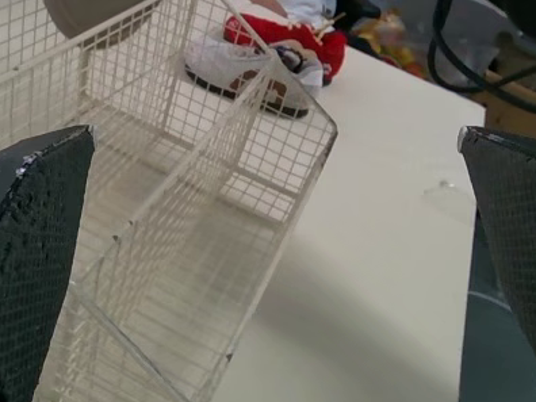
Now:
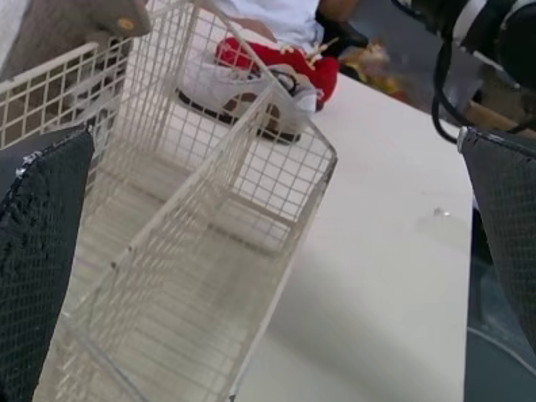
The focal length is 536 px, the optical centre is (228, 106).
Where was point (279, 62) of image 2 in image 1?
[286, 38]
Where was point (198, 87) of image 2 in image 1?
[202, 66]
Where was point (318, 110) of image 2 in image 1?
[325, 85]
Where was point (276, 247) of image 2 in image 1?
[281, 218]
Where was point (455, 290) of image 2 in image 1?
[455, 258]
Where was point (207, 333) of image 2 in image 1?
[212, 301]
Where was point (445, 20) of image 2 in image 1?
moved
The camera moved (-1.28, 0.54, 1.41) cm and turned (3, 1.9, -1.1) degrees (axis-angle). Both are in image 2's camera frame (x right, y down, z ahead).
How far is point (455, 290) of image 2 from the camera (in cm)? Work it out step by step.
Match in image 1: (455, 258)
Lens distortion: small
Corrected for the turn = (455, 258) rotated by (-3, -1.9, 1.1) degrees = (435, 291)
Disparity in x = 435 - 455 = -20 px
Pixels from centre = 435 - 228 = 207 px
Depth = (focal length × move right - pixels from centre × move ahead) / disparity = (536 × (-1.28) - 207 × 1.41) / (-20) = (-686.08 - 291.87) / (-20) = -977.95 / (-20) = 48.9 cm
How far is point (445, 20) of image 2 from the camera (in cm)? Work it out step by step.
Match in image 1: it moved, so can't triangulate
Depth ≈ 38.4 cm
